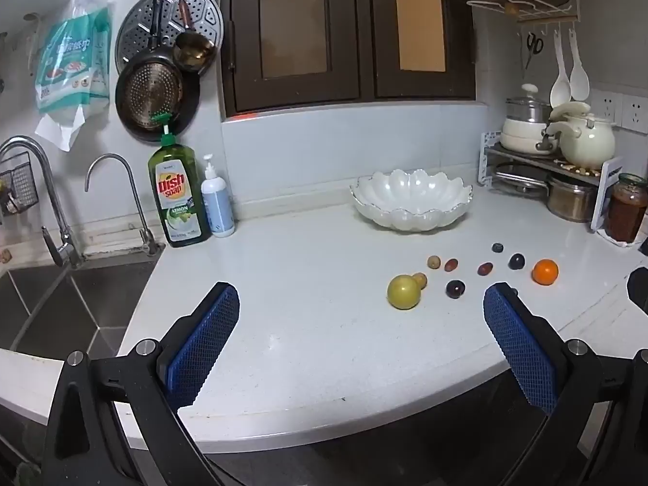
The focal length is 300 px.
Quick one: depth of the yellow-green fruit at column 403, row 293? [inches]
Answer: 15 inches
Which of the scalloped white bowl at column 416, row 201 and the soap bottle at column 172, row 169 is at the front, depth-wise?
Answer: The soap bottle
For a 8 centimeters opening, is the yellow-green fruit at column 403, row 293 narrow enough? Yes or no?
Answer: Yes
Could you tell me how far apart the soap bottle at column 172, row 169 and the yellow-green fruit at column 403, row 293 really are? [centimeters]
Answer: 51 centimeters
